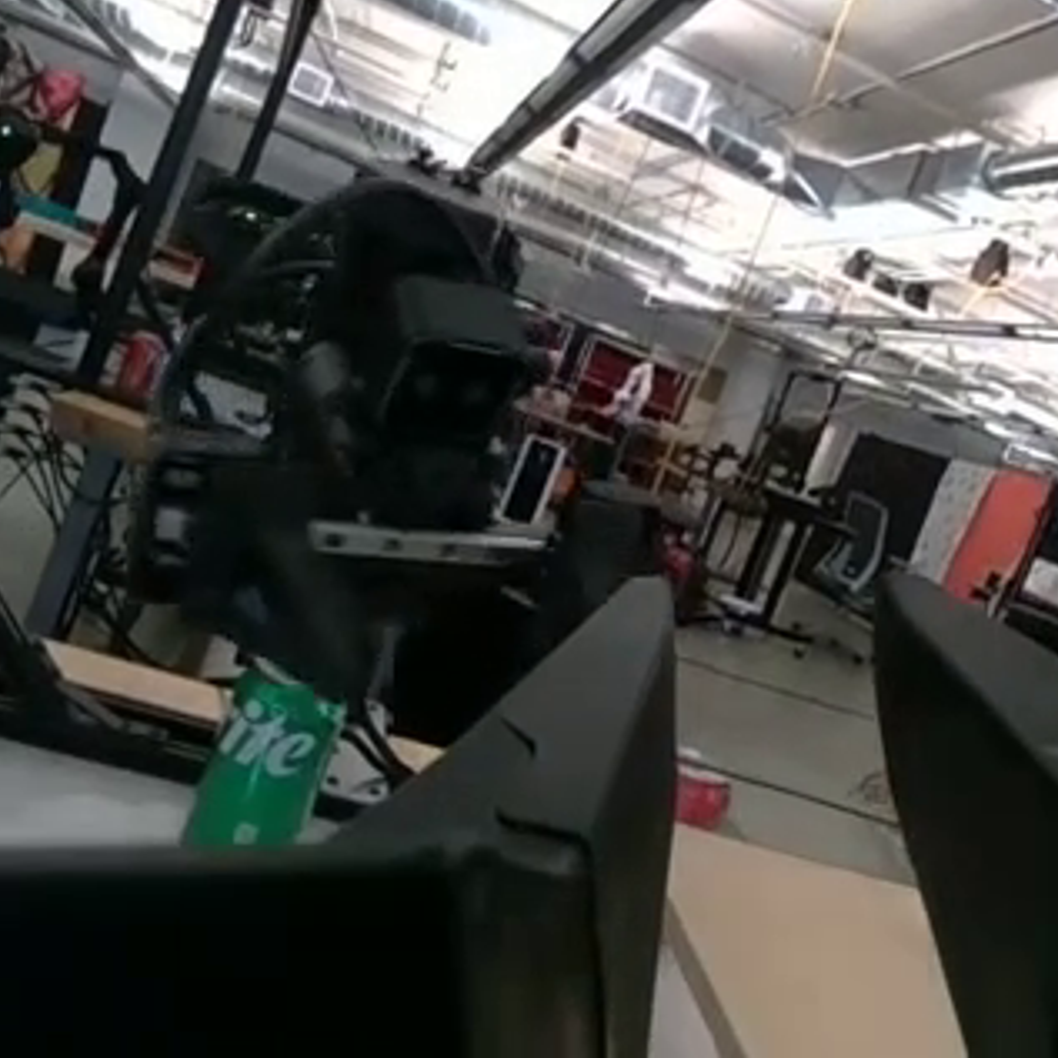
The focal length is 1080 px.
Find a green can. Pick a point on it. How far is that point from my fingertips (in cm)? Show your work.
Where the fingertips would meet: pixel (762, 639), depth ≈ 10.9 cm
Green can: pixel (255, 792), depth ≈ 61.3 cm
Forward = object depth − fingertip depth = 61.3 − 10.9 = 50.4 cm
Right of the fingertips ≈ -23.9 cm
Down from the fingertips ≈ 17.4 cm
Straight-line distance = √(forward² + right² + down²) = √(50.4² + (-23.9)² + 17.4²) = 58.4 cm
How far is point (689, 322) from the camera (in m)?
5.490
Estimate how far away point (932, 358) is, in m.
5.546
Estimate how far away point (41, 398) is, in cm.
201.9
